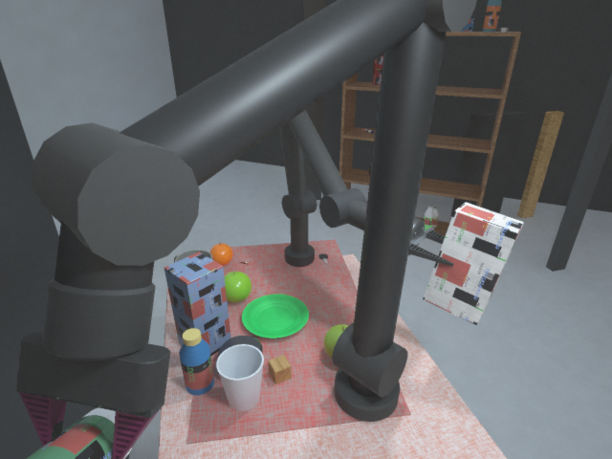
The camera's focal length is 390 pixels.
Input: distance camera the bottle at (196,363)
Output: roughly 26.4 in
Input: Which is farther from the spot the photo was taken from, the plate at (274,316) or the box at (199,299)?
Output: the plate
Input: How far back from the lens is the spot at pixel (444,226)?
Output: roughly 104.5 in
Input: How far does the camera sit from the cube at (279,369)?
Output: roughly 28.2 in
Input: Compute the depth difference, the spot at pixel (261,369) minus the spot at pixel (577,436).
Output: roughly -26.1 in
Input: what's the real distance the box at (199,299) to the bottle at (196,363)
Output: roughly 4.4 in
